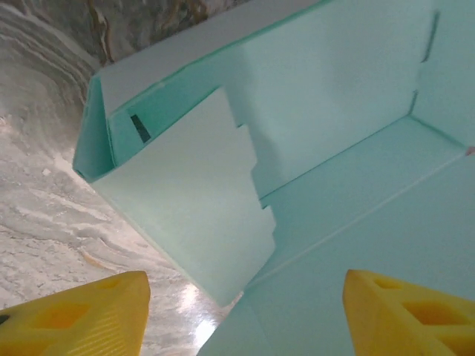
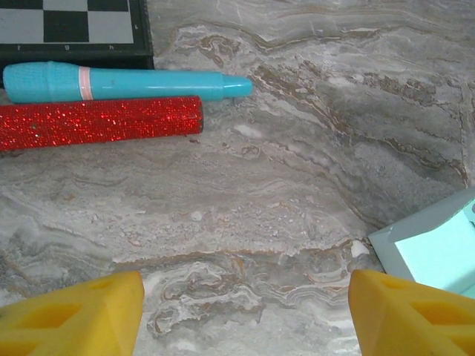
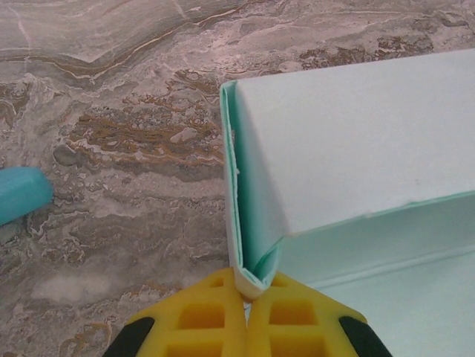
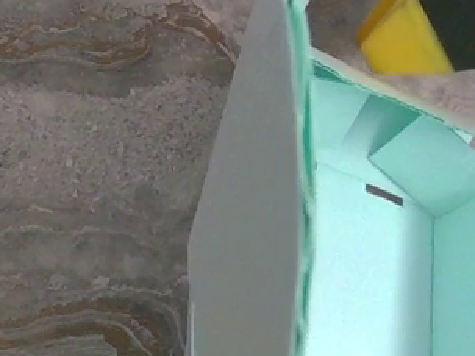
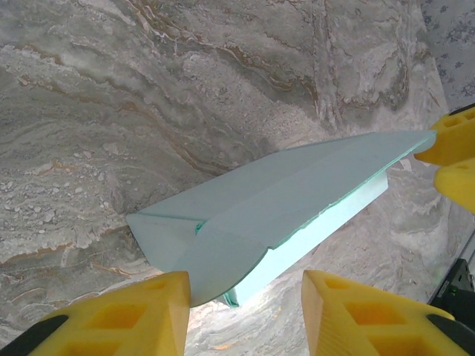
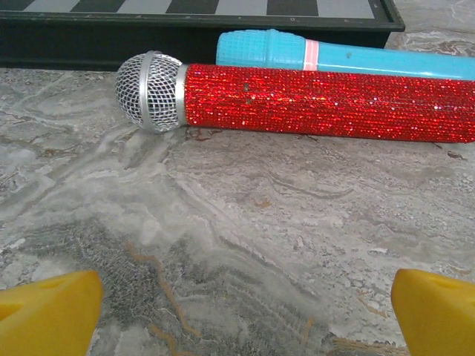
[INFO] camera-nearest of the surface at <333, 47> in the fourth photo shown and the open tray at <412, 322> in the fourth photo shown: the open tray at <412, 322> in the fourth photo shown
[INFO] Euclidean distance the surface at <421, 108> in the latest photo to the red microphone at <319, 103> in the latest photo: 61 mm
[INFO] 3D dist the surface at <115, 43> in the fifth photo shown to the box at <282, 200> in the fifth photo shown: 172 mm
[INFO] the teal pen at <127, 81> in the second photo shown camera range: 285 mm
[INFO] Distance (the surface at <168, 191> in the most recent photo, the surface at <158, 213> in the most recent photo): 15 mm
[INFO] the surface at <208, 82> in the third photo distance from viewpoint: 194 mm
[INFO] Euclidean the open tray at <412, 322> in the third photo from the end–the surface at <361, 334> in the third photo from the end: 26 mm
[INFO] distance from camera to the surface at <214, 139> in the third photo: 176 mm
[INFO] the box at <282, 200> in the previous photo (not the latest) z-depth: 133 mm
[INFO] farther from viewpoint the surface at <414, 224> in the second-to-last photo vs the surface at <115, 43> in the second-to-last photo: the surface at <414, 224> in the second-to-last photo
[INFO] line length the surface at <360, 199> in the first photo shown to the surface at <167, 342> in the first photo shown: 198 mm
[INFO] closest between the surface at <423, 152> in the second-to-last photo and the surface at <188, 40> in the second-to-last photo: the surface at <423, 152> in the second-to-last photo
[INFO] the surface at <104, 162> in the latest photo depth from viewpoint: 194 mm
